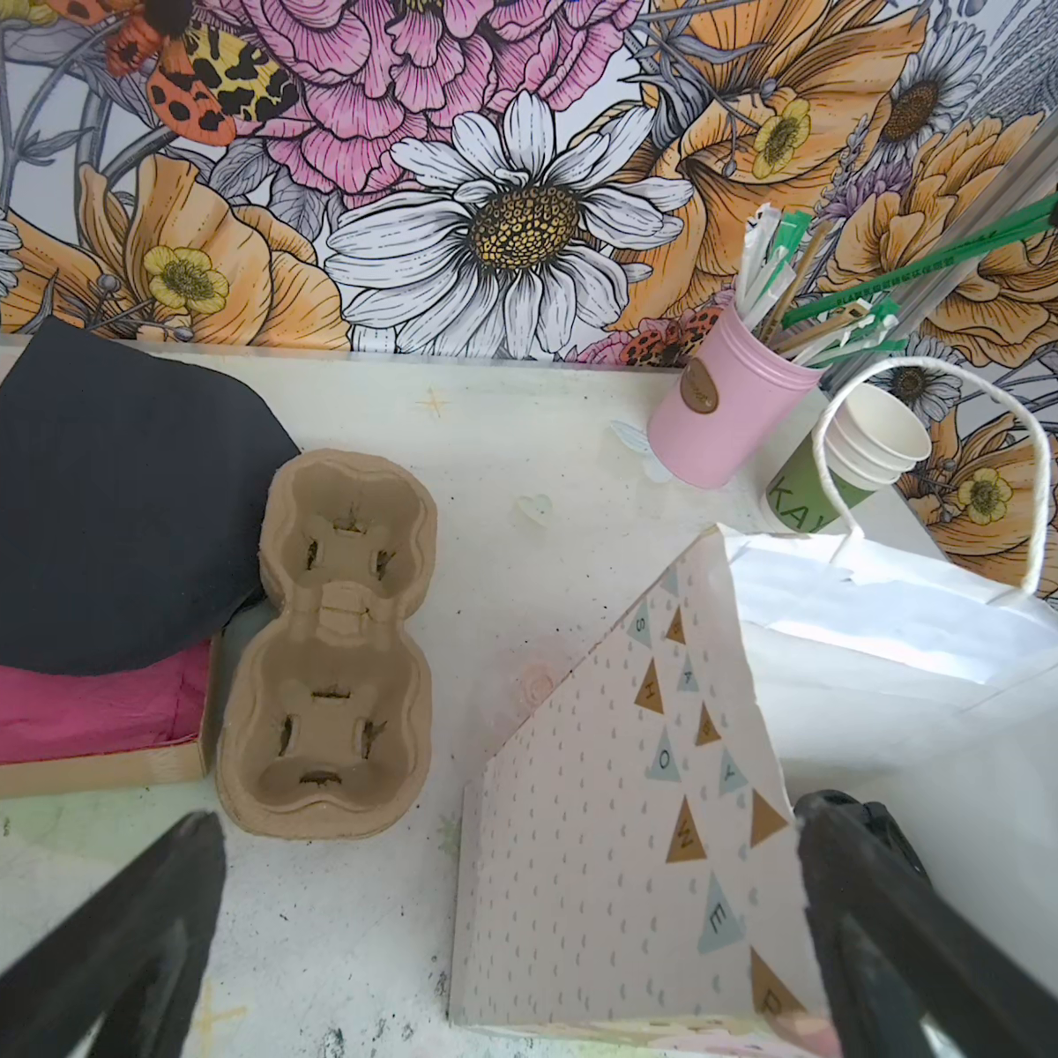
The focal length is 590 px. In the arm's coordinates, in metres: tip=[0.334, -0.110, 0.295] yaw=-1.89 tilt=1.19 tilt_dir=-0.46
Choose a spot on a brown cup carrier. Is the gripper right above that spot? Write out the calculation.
Brown cup carrier: pixel (322, 769)
Going straight down, the gripper lands at: (333, 988)
Error right in the picture: about -0.024 m
Error up in the picture: about 0.089 m
Picture right, in the arm's axes = (cos(yaw), sin(yaw)) = (cos(-1.89), sin(-1.89)) = (-0.314, -0.949)
Picture up, in the arm's axes = (-sin(yaw), cos(yaw)) = (0.949, -0.314)
Move = error right * picture right + error up * picture up = -0.024 * (-0.314, -0.949) + 0.089 * (0.949, -0.314) = (0.092, -0.005) m
Goal = tip + move = (0.334, -0.110) + (0.092, -0.005) = (0.426, -0.115) m
Length of the move = sqrt(0.092^2 + (-0.005)^2) = 0.092 m
Lined up (within 0.02 m)? 0.092 >= 0.02, so no
